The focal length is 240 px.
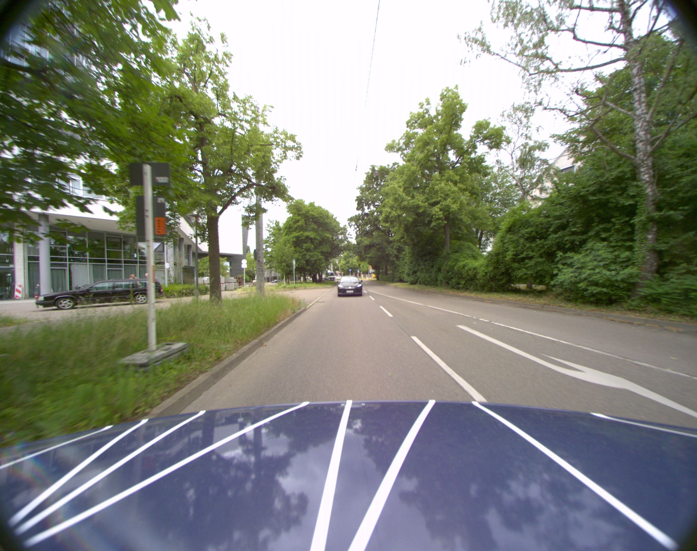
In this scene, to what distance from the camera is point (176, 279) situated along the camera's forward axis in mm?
19894

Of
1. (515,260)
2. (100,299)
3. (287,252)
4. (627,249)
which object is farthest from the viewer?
(287,252)

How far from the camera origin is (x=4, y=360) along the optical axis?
12.6 ft

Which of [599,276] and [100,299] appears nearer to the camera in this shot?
[599,276]

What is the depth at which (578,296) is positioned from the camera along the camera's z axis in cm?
859

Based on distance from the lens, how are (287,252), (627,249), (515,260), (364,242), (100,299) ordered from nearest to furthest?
1. (627,249)
2. (515,260)
3. (100,299)
4. (287,252)
5. (364,242)

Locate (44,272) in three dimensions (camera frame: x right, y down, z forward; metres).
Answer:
(-22.89, -0.45, 18.34)

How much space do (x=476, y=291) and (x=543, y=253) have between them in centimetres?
498

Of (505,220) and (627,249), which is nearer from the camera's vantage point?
(627,249)

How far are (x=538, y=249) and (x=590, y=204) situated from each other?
313cm

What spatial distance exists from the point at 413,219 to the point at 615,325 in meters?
10.4

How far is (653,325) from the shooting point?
21.5 feet

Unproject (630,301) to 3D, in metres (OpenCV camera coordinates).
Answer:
(8.34, 0.69, 7.26)

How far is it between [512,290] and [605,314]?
20.3 feet

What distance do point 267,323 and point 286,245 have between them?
25.3m

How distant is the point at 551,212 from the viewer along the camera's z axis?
32.1 ft

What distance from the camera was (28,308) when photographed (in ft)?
45.3

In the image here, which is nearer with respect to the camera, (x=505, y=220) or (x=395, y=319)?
(x=395, y=319)

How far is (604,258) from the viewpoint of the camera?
7735 millimetres

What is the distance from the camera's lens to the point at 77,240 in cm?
411

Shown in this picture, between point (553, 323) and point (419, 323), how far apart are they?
13.9ft

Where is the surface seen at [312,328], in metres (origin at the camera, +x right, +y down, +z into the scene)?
(-1.23, 1.62, 7.96)

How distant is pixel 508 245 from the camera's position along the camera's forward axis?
1189 centimetres
